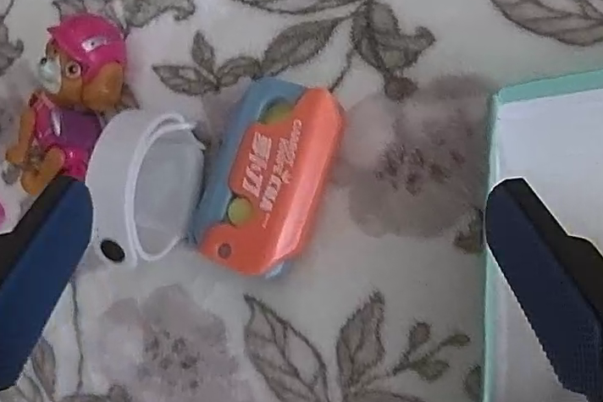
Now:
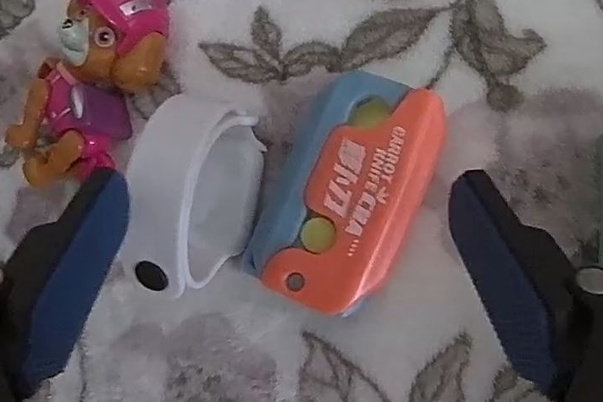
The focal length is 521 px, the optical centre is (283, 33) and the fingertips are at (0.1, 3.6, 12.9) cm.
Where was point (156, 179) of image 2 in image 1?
[107, 175]
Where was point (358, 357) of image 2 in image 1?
[290, 315]
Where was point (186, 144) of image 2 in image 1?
[127, 150]
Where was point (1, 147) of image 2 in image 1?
[5, 168]
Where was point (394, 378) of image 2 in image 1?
[321, 333]
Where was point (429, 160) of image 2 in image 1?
[328, 145]
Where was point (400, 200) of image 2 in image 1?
[304, 180]
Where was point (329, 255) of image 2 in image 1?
[248, 227]
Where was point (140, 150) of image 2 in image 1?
[94, 159]
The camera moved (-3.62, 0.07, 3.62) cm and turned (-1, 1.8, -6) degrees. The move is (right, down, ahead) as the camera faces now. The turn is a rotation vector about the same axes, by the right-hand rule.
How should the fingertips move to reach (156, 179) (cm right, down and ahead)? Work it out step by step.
Match in image 1: (107, 175)
Lens distortion: too large to triangulate
Depth by eye: about 12.6 cm
Right of the camera: about -3.2 cm
Down from the camera: about 3.7 cm
Offset = (right, down, depth) - fingertips = (-3.2, 3.7, 12.6) - (0.1, 3.6, 12.9) = (-3.3, 0.1, -0.3) cm
Is that point where the fingertips would close? maybe
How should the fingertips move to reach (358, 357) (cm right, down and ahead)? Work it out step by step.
Match in image 1: (290, 315)
Lens distortion: too large to triangulate
Depth by eye: about 13.5 cm
Right of the camera: about 2.3 cm
Down from the camera: about 9.9 cm
Offset = (right, down, depth) - fingertips = (2.3, 9.9, 13.5) - (0.1, 3.6, 12.9) = (2.2, 6.3, 0.6) cm
Is that point where the fingertips would close? no
